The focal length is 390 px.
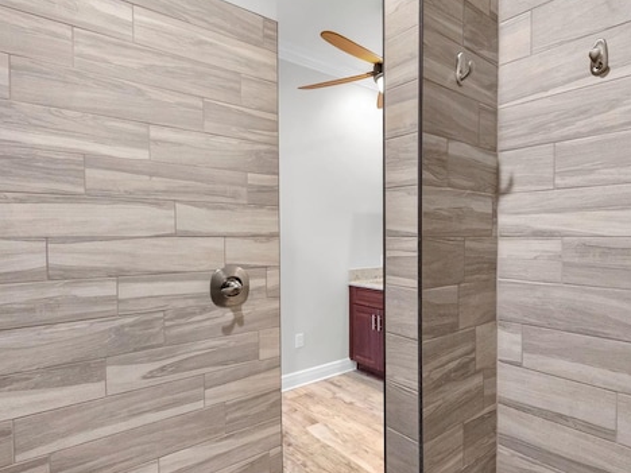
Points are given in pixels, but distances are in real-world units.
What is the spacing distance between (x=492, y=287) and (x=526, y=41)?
0.85 meters

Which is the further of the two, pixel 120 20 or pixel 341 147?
pixel 341 147

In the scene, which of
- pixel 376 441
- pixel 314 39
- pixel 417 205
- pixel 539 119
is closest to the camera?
pixel 417 205

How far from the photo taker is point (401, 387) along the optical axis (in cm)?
112

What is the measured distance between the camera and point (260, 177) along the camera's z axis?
5.46 ft

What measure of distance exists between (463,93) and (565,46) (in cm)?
35

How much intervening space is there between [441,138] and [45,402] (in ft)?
4.68

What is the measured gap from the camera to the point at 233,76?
160 centimetres

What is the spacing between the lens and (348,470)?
177cm

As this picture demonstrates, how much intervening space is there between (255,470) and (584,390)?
130 centimetres

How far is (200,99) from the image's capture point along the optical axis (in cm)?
151

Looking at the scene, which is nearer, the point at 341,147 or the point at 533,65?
the point at 533,65

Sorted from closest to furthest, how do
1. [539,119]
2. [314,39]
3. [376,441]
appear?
[539,119], [376,441], [314,39]

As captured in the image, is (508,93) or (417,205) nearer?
(417,205)

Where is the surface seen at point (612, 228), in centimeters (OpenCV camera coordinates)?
(88, -2, 111)

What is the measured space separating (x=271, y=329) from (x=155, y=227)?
64 centimetres

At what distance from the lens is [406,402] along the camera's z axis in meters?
1.10

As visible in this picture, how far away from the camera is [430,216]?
1.10 metres

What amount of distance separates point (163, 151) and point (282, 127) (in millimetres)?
1583

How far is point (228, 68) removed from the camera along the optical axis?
1582 millimetres

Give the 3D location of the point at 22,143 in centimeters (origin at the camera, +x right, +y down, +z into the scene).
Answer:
(-84, -27, 118)

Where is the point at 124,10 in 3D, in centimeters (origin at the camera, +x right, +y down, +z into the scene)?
(-63, -75, 136)

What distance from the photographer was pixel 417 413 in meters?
1.08
